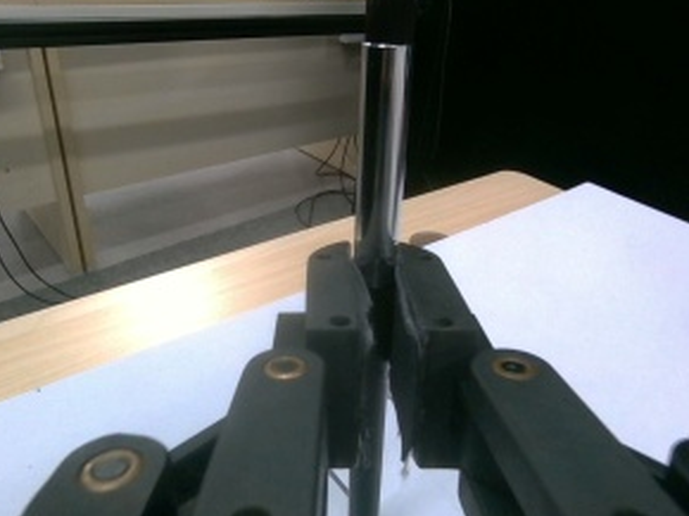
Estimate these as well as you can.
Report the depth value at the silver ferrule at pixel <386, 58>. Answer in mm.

The silver ferrule at pixel <386, 58> sits about 84 mm away.

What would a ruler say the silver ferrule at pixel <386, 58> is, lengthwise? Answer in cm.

Maybe 4.2 cm.

